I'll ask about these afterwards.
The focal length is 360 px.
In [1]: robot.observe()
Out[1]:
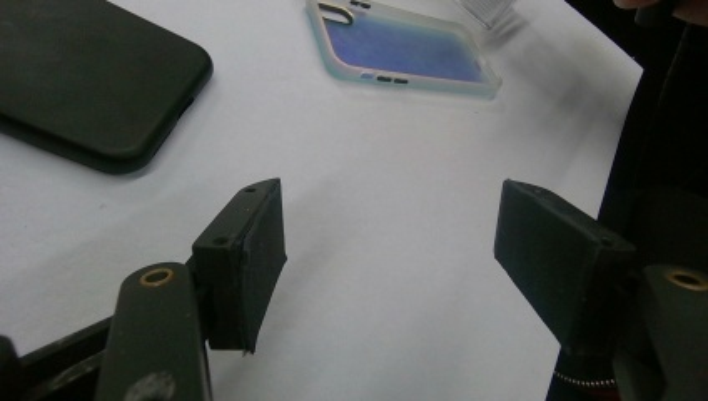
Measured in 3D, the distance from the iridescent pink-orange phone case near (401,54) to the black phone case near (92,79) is 189 millimetres.
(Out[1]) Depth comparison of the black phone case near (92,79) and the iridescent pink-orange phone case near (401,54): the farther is the iridescent pink-orange phone case.
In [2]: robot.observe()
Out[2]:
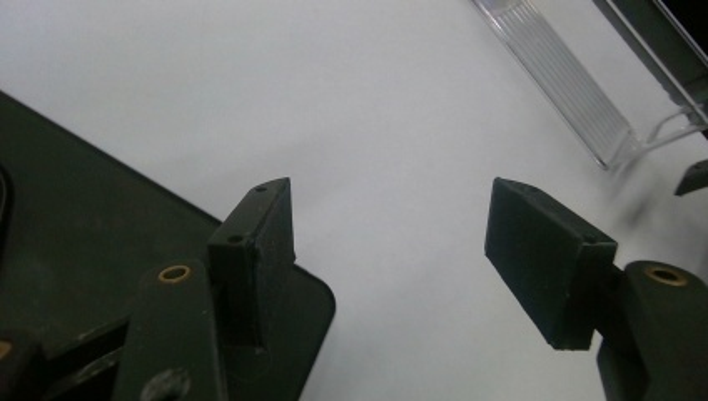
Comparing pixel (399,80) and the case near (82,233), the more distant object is pixel (399,80).
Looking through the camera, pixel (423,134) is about 226 millimetres away.
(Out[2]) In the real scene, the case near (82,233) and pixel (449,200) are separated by 175 millimetres, point to point.
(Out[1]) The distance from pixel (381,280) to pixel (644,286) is 106 millimetres.
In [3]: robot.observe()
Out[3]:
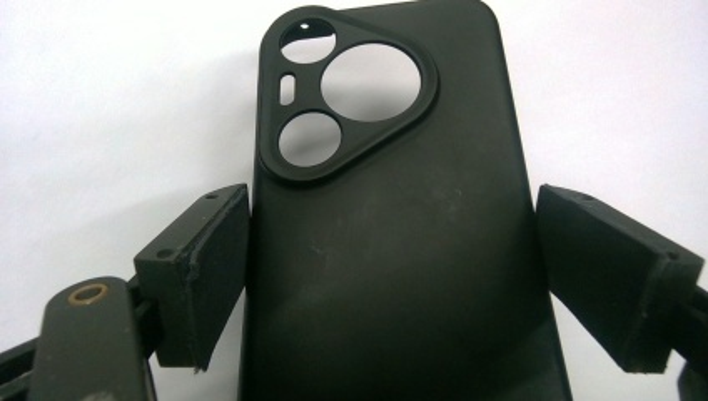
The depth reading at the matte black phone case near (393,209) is 93 millimetres.
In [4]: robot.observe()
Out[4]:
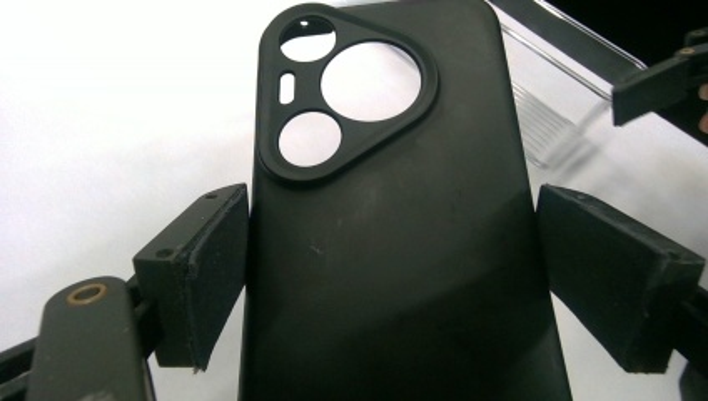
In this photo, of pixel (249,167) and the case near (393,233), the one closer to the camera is the case near (393,233).
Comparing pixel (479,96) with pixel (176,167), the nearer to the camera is pixel (479,96).
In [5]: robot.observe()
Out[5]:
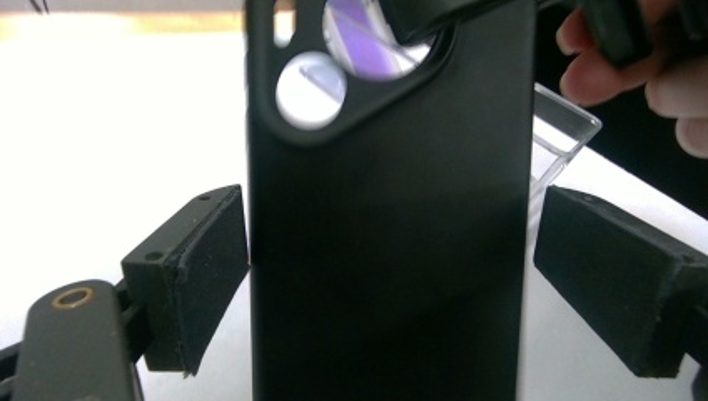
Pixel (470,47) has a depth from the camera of 96 millimetres.
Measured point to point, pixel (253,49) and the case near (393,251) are 61 millimetres apart.
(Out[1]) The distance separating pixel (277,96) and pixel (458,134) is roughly 120 millimetres.
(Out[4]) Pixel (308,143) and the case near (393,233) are 171 millimetres apart.
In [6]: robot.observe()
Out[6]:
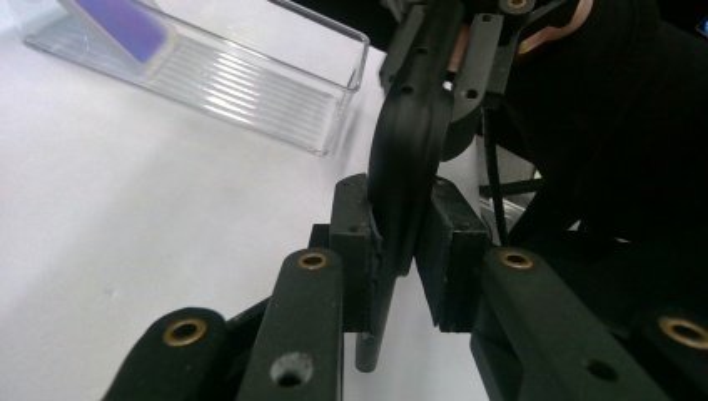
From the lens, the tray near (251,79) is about 347 millimetres away.
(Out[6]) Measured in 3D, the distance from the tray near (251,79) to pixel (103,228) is 194 millimetres.
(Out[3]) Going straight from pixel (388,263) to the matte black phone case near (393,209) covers 14 millimetres.
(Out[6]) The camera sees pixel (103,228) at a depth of 216 millimetres.
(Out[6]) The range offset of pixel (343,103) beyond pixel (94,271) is 130 millimetres.
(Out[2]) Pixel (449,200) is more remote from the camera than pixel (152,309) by 154 millimetres.
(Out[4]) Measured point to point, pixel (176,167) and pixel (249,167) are 41 millimetres apart.
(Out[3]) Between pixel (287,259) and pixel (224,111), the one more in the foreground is pixel (287,259).
